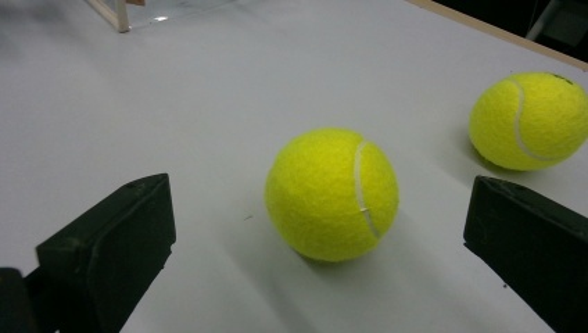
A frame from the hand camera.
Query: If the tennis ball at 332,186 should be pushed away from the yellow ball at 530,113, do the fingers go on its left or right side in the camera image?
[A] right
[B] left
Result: A
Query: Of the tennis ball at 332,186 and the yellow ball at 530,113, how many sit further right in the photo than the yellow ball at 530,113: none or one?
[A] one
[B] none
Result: B
